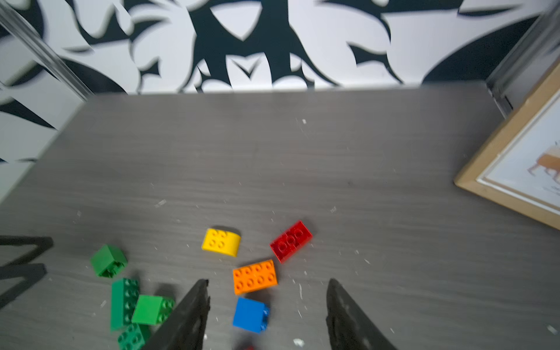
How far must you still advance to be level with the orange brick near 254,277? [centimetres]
12.9 cm from the fingertips.
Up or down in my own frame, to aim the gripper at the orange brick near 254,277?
Move the gripper down.
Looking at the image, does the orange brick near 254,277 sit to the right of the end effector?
no
